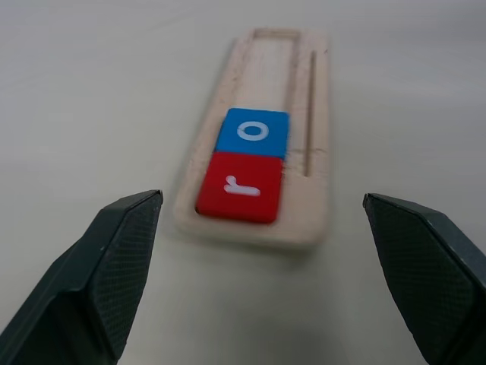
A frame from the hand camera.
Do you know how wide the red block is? 1.2 inches
